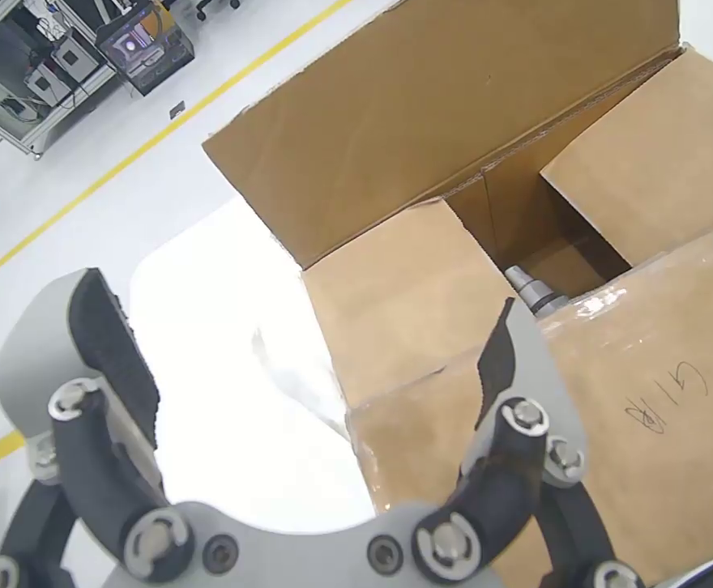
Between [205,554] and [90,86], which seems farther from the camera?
[90,86]

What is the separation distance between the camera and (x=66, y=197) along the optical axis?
2347 millimetres

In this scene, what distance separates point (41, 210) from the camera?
242.2cm

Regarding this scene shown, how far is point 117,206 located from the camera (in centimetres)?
201.0

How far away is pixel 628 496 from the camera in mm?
178

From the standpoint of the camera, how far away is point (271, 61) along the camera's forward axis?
207.3 centimetres

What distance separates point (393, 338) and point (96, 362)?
0.188 m

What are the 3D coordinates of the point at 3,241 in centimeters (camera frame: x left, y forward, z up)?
(257.5, 246.5, 37.8)

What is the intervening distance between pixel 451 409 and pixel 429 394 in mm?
15

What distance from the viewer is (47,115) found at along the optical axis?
2.798 meters

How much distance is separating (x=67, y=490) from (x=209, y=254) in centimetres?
52.9

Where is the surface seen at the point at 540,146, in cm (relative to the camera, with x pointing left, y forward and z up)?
(-13.4, 29.3, 10.8)

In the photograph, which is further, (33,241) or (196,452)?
(33,241)

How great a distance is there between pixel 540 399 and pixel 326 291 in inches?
8.04

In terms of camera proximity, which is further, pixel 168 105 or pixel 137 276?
pixel 168 105

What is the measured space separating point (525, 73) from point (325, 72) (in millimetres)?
131

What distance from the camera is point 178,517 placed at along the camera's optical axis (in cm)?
5.9

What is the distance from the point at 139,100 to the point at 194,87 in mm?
608

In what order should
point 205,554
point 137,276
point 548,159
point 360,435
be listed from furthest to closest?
point 137,276, point 548,159, point 360,435, point 205,554

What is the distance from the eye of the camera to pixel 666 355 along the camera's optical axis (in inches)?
7.67

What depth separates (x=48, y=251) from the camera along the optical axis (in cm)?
211.3

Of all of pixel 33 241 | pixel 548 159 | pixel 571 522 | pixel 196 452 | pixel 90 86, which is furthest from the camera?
pixel 90 86

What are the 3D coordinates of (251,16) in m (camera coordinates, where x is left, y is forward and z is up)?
(0.697, 2.451, 1.878)
